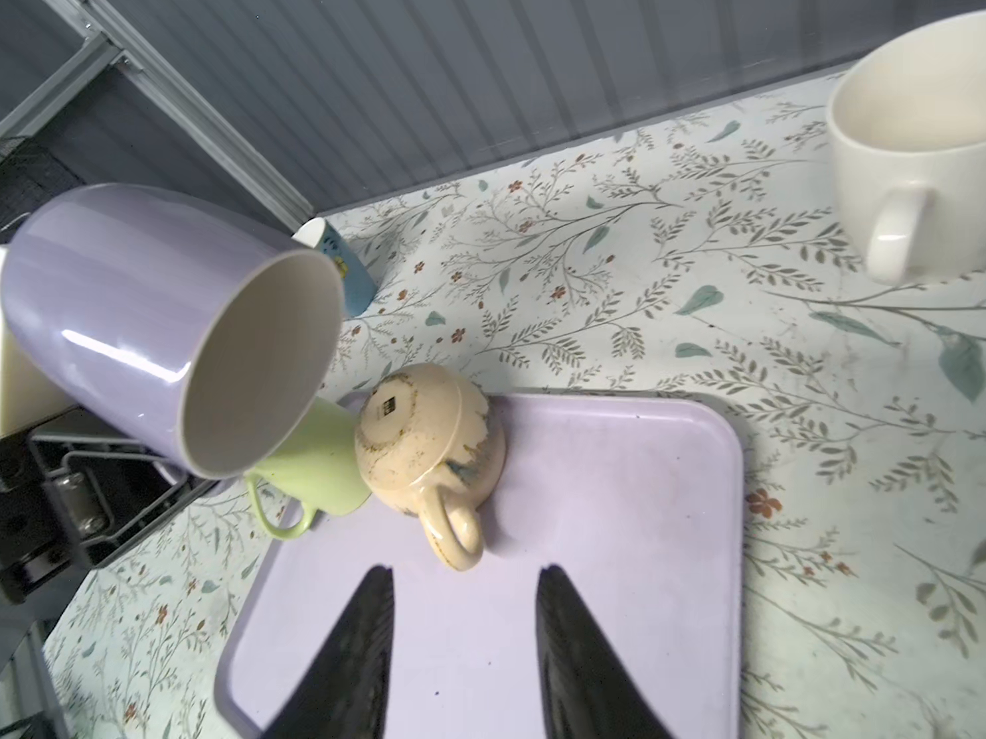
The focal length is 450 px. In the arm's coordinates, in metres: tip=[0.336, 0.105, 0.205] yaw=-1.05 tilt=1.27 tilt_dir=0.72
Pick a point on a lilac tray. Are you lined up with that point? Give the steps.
Lilac tray: pixel (615, 500)
Where the gripper would land if lowered vertically: (672, 691)
Error right in the picture: about -0.007 m
Error up in the picture: about 0.089 m
Picture right, in the arm's axes = (cos(yaw), sin(yaw)) = (cos(-1.05), sin(-1.05)) = (0.498, -0.867)
Picture up, in the arm's axes = (-sin(yaw), cos(yaw)) = (0.867, 0.498)
Move = error right * picture right + error up * picture up = -0.007 * (0.498, -0.867) + 0.089 * (0.867, 0.498) = (0.074, 0.050) m
New position = tip + move = (0.336, 0.105) + (0.074, 0.050) = (0.410, 0.155) m
Length of the move = sqrt(0.074^2 + 0.050^2) = 0.089 m
Lined up (within 0.02 m)? 0.089 >= 0.02, so no
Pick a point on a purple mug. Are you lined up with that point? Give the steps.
Purple mug: pixel (176, 312)
Where the gripper would land if lowered vertically: (672, 691)
Error right in the picture: about -0.064 m
Error up in the picture: about 0.067 m
Picture right, in the arm's axes = (cos(yaw), sin(yaw)) = (cos(-1.05), sin(-1.05)) = (0.498, -0.867)
Picture up, in the arm's axes = (-sin(yaw), cos(yaw)) = (0.867, 0.498)
Move = error right * picture right + error up * picture up = -0.064 * (0.498, -0.867) + 0.067 * (0.867, 0.498) = (0.026, 0.089) m
New position = tip + move = (0.336, 0.105) + (0.026, 0.089) = (0.362, 0.194) m
Length of the move = sqrt(0.026^2 + 0.089^2) = 0.093 m
Lined up (within 0.02 m)? 0.093 >= 0.02, so no
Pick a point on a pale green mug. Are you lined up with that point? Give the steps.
Pale green mug: pixel (309, 467)
Where the gripper would land if lowered vertically: (672, 691)
Error right in the picture: about -0.223 m
Error up in the picture: about 0.143 m
Picture right, in the arm's axes = (cos(yaw), sin(yaw)) = (cos(-1.05), sin(-1.05)) = (0.498, -0.867)
Picture up, in the arm's axes = (-sin(yaw), cos(yaw)) = (0.867, 0.498)
Move = error right * picture right + error up * picture up = -0.223 * (0.498, -0.867) + 0.143 * (0.867, 0.498) = (0.013, 0.265) m
New position = tip + move = (0.336, 0.105) + (0.013, 0.265) = (0.349, 0.370) m
Length of the move = sqrt(0.013^2 + 0.265^2) = 0.265 m
Lined up (within 0.02 m)? 0.265 >= 0.02, so no
